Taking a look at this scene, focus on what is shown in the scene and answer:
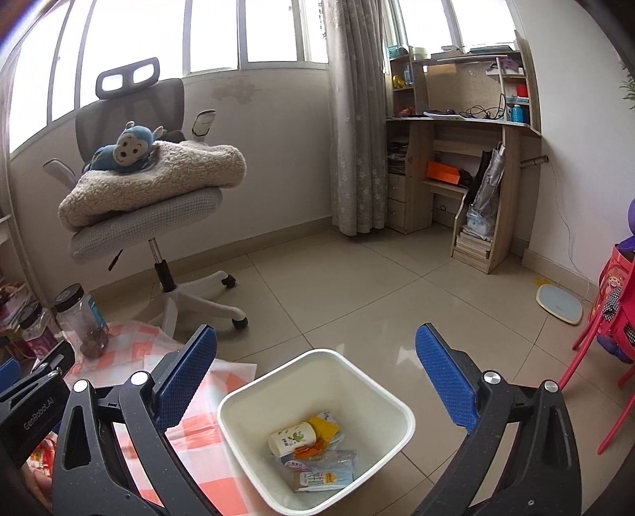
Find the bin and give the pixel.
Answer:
(254, 397)

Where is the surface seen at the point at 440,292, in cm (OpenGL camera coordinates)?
(50.7, -13.6, -91.7)

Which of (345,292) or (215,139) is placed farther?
(215,139)

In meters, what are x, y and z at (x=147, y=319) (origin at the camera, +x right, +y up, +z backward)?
(-0.655, -0.231, -0.756)

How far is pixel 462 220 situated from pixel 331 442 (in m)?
1.12

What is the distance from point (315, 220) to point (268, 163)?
47.4 centimetres

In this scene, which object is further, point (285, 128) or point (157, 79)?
point (285, 128)

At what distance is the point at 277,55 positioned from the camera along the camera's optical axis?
1047 mm

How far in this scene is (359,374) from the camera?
0.34 m

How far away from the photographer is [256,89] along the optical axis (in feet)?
3.51

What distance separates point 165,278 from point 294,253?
73.4 cm

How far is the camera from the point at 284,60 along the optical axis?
1.08 m

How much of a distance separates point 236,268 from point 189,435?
104.5 centimetres

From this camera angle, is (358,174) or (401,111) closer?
(358,174)

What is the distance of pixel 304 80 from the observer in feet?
3.81

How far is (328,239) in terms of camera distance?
1.48 m

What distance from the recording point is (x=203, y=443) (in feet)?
0.78

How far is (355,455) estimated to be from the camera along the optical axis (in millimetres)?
390
